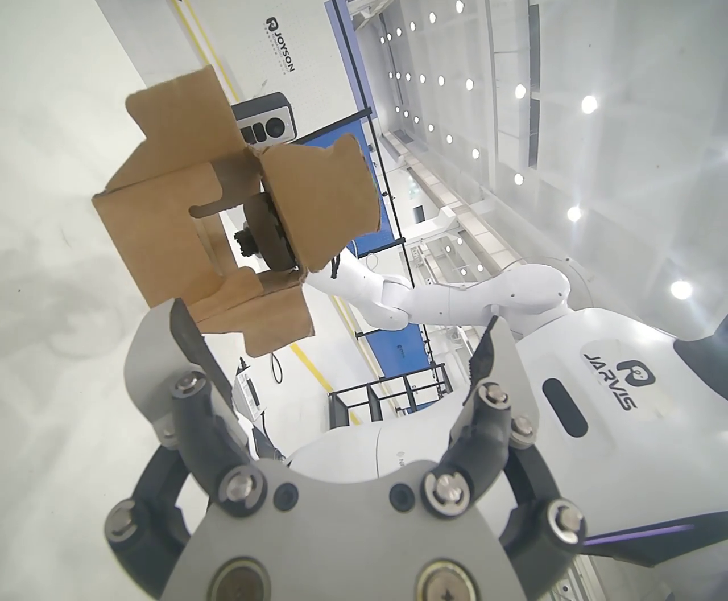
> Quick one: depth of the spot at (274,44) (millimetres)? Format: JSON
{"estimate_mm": 2133}
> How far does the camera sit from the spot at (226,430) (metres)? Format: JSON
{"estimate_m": 0.071}
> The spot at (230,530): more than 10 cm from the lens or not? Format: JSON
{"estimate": false}
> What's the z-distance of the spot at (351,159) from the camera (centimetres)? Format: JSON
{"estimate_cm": 11.2}
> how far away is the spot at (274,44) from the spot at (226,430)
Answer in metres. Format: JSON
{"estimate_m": 3.073}
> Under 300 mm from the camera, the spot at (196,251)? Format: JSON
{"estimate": true}
